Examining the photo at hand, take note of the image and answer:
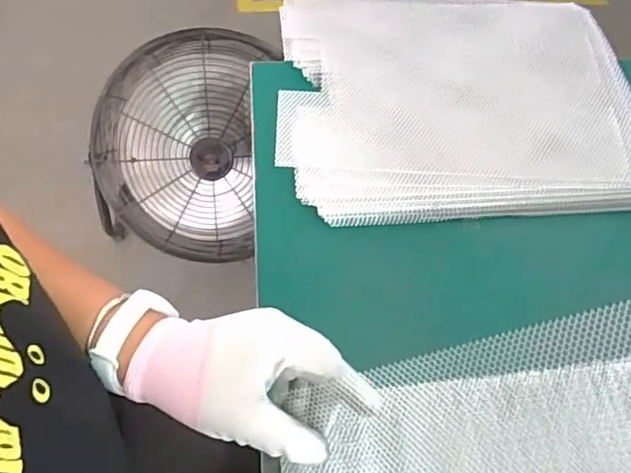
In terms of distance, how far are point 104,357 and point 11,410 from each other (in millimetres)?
113

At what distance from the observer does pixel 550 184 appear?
51.7 centimetres

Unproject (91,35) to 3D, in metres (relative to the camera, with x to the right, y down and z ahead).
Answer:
(-0.714, -0.641, 1.785)

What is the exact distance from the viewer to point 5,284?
25.3 cm

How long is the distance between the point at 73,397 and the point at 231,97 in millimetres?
834

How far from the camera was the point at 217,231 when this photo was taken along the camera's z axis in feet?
3.65

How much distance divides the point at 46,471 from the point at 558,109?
0.54 m

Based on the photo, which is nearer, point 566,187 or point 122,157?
point 566,187

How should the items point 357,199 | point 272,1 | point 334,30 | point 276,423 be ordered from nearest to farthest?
point 276,423, point 357,199, point 334,30, point 272,1

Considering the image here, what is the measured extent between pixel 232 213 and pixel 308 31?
563 millimetres

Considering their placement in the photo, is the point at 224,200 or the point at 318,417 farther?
the point at 224,200

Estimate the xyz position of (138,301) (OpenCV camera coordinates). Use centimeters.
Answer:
(-11.8, 4.3, 37.9)

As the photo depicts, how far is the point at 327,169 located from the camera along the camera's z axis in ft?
1.67

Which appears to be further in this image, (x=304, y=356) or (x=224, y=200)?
(x=224, y=200)

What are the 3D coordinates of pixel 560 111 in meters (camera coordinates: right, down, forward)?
(0.246, -0.126, 0.567)

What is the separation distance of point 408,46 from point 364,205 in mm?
193

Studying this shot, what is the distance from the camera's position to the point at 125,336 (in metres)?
0.36

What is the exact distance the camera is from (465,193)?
512mm

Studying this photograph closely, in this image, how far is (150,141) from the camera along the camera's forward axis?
1032 millimetres

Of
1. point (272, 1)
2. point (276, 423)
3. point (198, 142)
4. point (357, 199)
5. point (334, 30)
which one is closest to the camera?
point (276, 423)

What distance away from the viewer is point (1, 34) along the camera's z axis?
68.84 inches

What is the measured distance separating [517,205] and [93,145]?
0.86 m

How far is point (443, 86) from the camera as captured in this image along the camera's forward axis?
1.872ft
